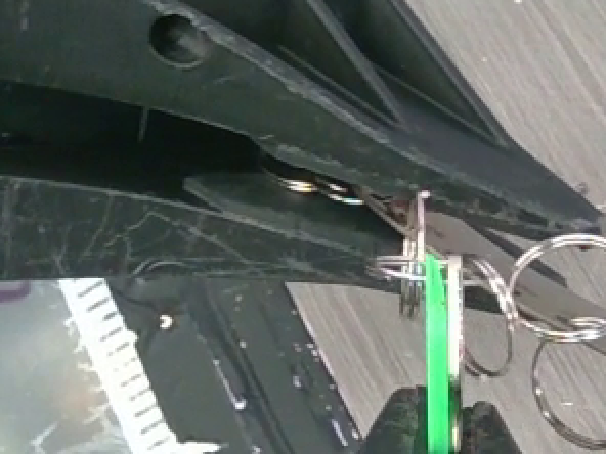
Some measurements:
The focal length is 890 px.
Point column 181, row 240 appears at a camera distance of 17cm.
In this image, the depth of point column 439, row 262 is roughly 12cm.
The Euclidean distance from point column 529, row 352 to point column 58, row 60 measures 41cm.
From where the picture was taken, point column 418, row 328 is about 53cm away.
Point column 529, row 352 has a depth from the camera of 51cm.
